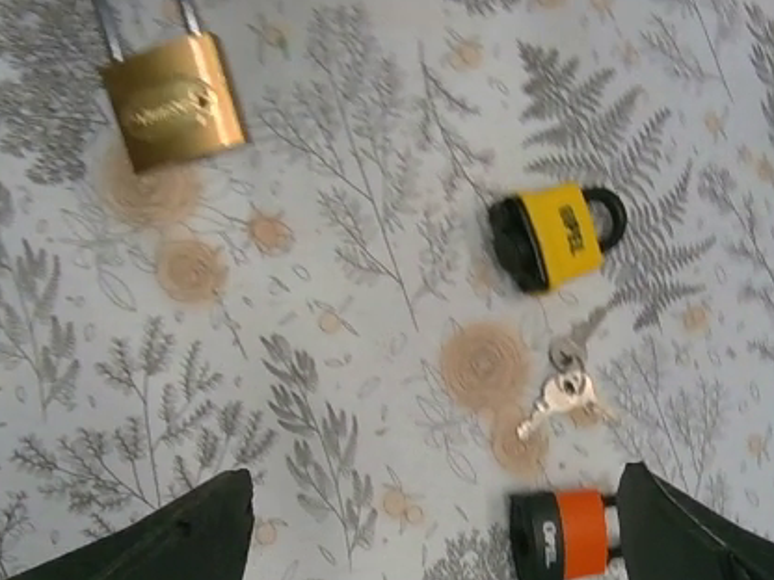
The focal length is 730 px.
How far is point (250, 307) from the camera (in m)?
0.325
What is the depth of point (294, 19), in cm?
33.2
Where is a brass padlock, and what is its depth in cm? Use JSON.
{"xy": [173, 103], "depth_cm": 16.9}
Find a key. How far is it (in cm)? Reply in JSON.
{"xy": [562, 395], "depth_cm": 36.5}
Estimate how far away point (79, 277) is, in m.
0.306
